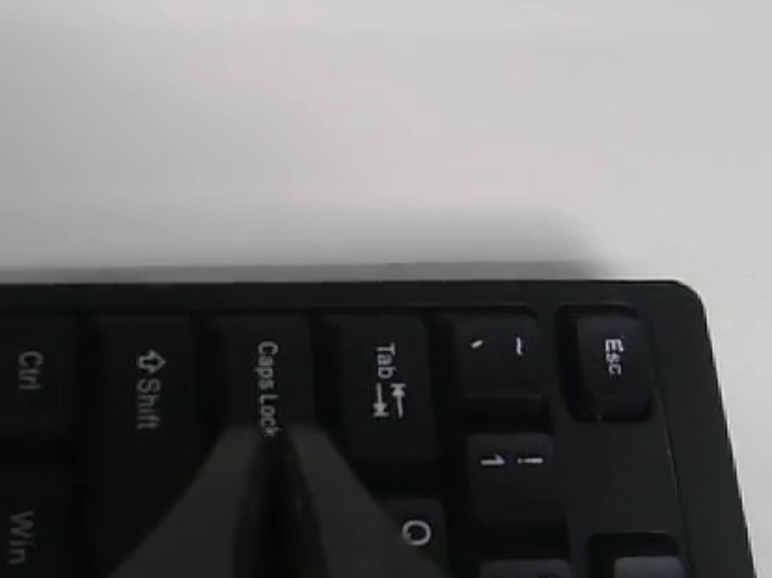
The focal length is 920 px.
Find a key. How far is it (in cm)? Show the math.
Pixel: (381, 383)
Edge pixels: (374, 316), (388, 461)
Size in the image = sqrt((388 - 374)^2 + (461 - 316)^2) = 146 px
Actual size: about 2.4 cm
Depth = focal length * actual size / size in the image = 920 * 2.4 / 146 = 15.1 cm
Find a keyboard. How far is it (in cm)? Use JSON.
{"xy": [534, 429], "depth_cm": 14.8}
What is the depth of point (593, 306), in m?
0.157
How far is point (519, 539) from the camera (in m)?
0.142
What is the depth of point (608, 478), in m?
0.148
